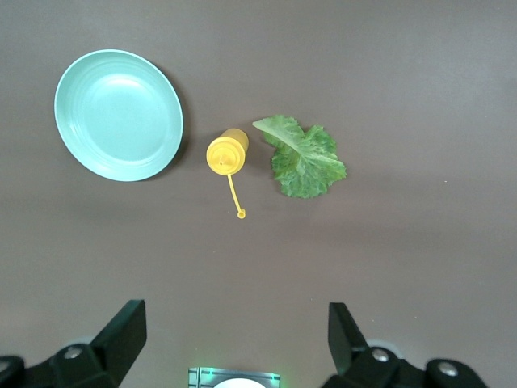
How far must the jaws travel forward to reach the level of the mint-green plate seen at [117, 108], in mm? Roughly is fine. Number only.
358

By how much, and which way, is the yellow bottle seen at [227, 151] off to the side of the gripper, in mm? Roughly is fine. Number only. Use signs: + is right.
-26

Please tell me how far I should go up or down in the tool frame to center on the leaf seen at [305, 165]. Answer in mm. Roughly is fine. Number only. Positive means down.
-68

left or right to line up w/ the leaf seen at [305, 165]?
right

